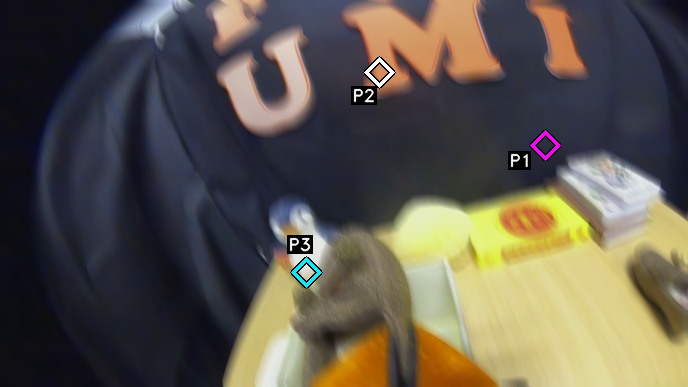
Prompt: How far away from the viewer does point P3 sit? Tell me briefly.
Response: Point P3 sits 0.532 metres from the camera.

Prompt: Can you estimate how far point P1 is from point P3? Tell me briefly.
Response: A string stretched from point P3 to point P1 would measure 0.748 metres.

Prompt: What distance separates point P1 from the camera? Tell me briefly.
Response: From where the picture was taken, point P1 is about 0.559 metres away.

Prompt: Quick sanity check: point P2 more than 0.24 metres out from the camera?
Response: yes

